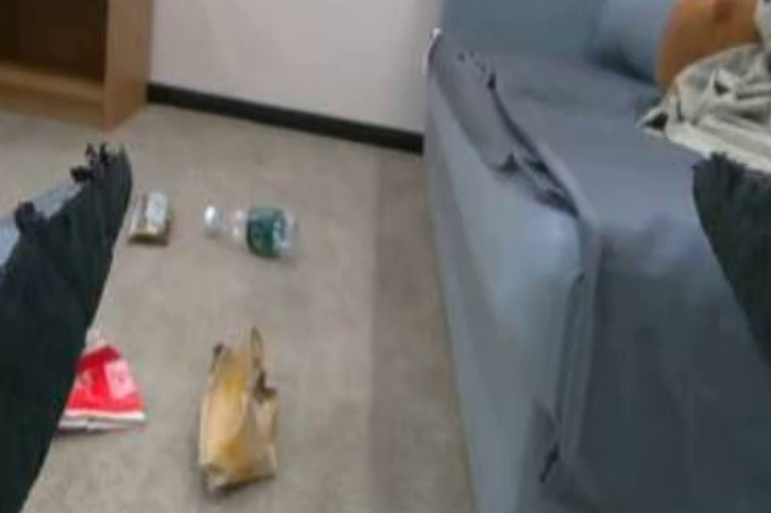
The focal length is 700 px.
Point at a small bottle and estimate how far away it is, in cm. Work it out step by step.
Location: (261, 229)
Edges: (205, 224), (294, 235)
Size in the image = sqrt((294 - 205)**2 + (235 - 224)**2) = 90 px
Actual size ~ 17.2 cm
Distance = focal length * actual size / size in the image = 700 * 17.2 / 90 = 133.8 cm
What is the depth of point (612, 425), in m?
0.523
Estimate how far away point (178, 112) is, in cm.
202.8
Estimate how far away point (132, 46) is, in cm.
189.4
